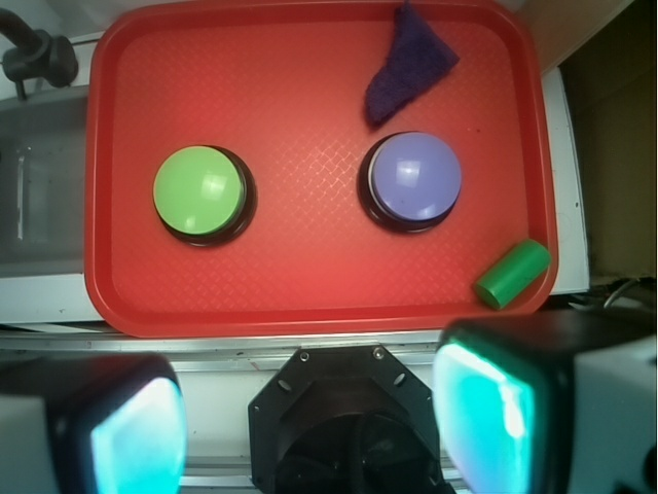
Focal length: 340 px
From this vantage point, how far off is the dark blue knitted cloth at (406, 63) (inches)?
Approx. 11.4 in

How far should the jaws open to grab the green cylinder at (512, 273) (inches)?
Approx. 1.2 in

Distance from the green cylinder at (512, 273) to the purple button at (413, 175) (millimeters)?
Approx. 113 mm

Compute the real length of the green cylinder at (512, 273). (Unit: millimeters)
Approx. 68 mm

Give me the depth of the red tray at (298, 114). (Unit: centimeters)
Approx. 30.2 cm

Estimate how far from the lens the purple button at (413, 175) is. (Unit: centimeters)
Approx. 26.4 cm

